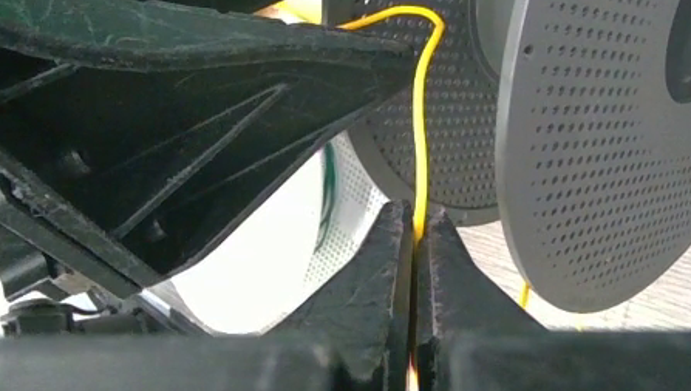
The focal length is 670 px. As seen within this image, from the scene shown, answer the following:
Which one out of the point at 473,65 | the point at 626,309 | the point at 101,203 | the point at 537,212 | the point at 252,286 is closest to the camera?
the point at 101,203

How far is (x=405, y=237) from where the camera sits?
12.0cm

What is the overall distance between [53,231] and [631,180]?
5.87 inches

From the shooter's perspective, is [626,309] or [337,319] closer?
[337,319]

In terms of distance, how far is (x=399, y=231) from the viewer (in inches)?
4.83

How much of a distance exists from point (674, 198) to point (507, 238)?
9.4 centimetres

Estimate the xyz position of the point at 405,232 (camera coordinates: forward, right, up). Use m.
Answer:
(0.123, 0.011, -0.007)

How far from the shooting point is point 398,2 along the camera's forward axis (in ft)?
0.62

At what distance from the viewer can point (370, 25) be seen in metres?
0.19

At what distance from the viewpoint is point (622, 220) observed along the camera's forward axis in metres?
0.20

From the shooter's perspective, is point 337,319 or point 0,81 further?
point 0,81

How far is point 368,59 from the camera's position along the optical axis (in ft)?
0.49

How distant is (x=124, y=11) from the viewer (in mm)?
118

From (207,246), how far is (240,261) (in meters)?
0.28

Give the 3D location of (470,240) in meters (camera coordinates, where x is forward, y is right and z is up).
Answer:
(0.382, 0.073, -0.025)

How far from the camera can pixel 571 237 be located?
0.582 feet

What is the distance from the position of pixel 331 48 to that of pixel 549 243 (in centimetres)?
7.7

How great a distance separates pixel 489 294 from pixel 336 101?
76 millimetres

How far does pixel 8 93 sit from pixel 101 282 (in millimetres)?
48

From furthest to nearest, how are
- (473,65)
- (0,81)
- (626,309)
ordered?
(626,309)
(473,65)
(0,81)

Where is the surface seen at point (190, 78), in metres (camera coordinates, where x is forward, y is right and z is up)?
(0.133, -0.030, 0.023)

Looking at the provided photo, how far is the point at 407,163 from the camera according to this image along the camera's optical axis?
0.22 metres

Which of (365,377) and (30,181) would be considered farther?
(30,181)
